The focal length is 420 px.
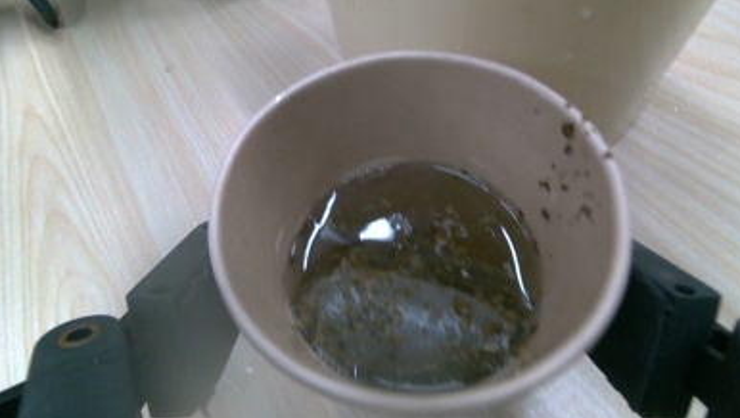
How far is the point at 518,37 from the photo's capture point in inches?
4.39

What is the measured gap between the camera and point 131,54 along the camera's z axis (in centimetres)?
24.8

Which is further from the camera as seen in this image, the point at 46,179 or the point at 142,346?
the point at 46,179

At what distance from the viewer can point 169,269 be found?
0.072 meters

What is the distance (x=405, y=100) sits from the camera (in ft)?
0.335

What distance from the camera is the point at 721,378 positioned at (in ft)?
0.208

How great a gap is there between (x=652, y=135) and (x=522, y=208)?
0.129 metres

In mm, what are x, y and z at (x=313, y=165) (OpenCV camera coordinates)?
(-12, -9, 90)

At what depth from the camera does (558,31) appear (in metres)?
0.109

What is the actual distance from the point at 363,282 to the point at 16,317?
0.164 meters

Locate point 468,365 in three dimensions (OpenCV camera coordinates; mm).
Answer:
(20, 32, 85)

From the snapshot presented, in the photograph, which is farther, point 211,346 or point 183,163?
point 183,163

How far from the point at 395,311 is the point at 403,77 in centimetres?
5.3

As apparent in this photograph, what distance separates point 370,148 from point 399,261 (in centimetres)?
2.6

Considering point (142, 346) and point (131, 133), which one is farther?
point (131, 133)

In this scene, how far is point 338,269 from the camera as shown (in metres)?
0.084

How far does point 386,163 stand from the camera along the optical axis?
0.095 meters

